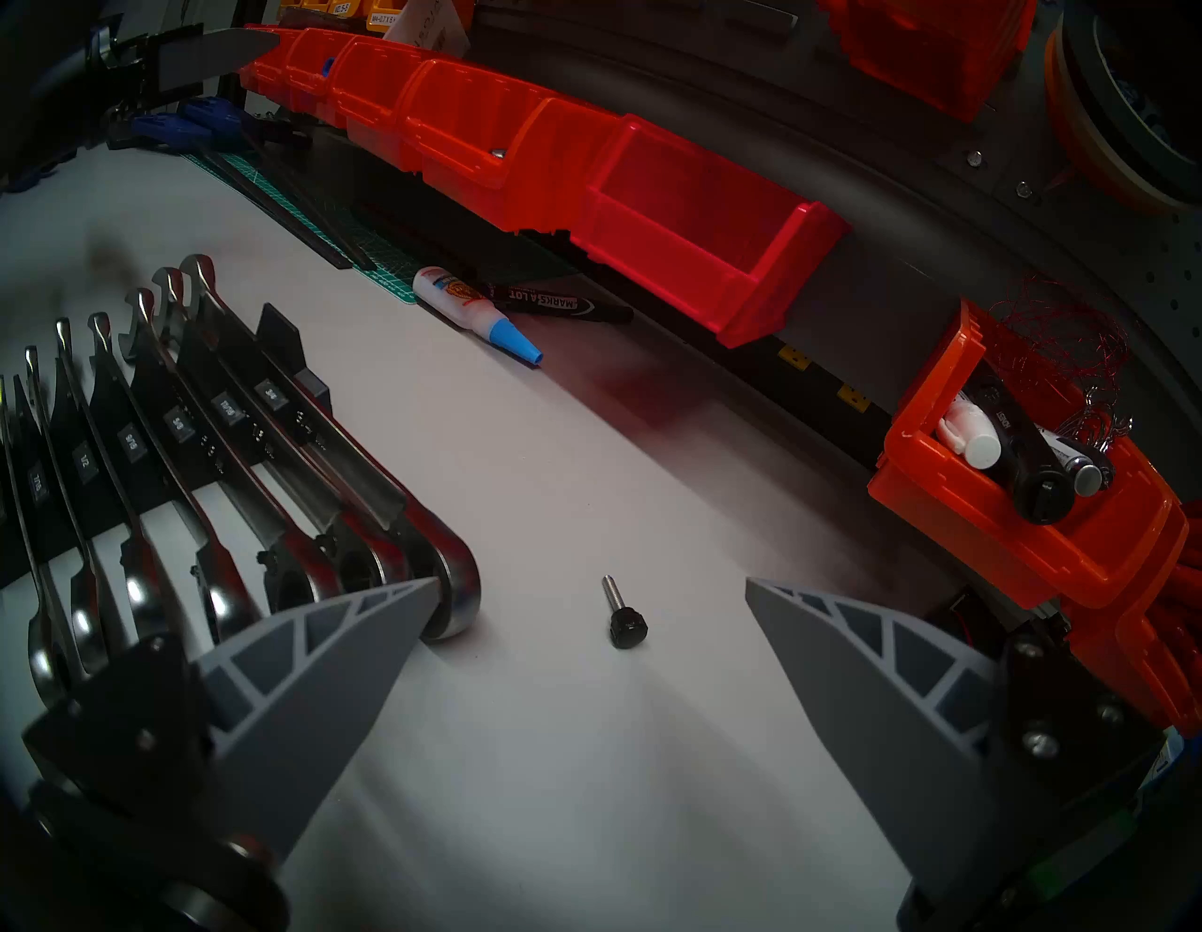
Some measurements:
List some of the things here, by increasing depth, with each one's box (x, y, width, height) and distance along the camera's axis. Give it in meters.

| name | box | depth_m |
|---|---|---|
| black marker | [963, 360, 112, 165] | 0.119 |
| white glue bottle | [936, 393, 65, 77] | 0.147 |
| black thumb screw | [603, 575, 45, 74] | 0.170 |
| red plastic bin | [397, 58, 220, 174] | 0.204 |
| red plastic bin | [328, 38, 106, 133] | 0.279 |
| red plastic bin | [285, 29, 82, 99] | 0.285 |
| red plastic bin | [571, 116, 279, 231] | 0.297 |
| white glue bottle | [413, 266, 130, 99] | 0.301 |
| red plastic bin | [239, 25, 61, 81] | 0.327 |
| black marker | [481, 283, 152, 40] | 0.352 |
| green cutting mat | [188, 154, 389, 150] | 0.444 |

